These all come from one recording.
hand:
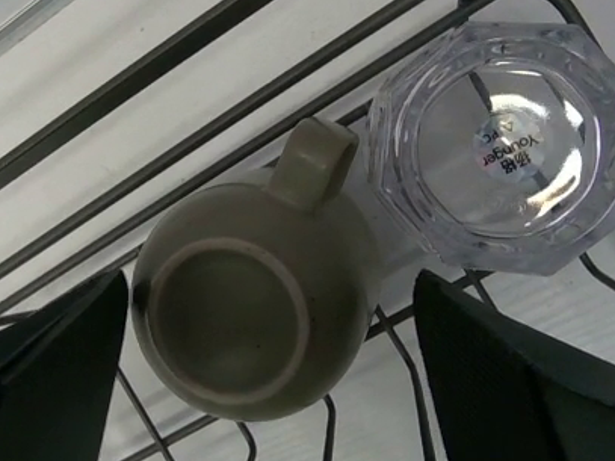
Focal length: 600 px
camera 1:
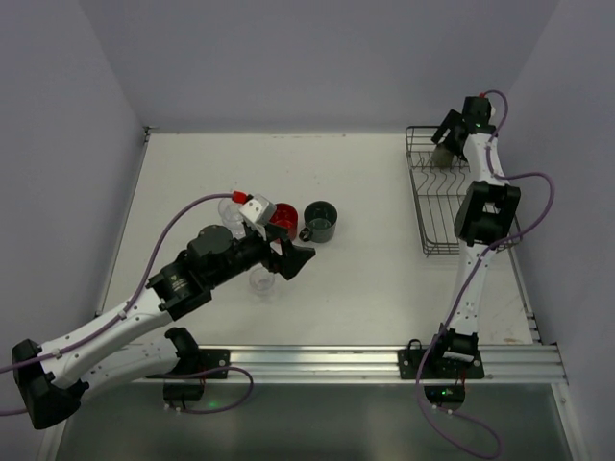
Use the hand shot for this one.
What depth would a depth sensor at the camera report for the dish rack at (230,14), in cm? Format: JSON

{"answer_cm": 10}

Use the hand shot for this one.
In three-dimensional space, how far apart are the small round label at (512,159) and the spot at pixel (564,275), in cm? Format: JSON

{"answer_cm": 11}

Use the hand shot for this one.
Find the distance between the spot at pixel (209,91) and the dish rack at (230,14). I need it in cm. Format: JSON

{"answer_cm": 11}

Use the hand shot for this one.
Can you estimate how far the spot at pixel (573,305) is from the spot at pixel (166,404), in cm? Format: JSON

{"answer_cm": 15}

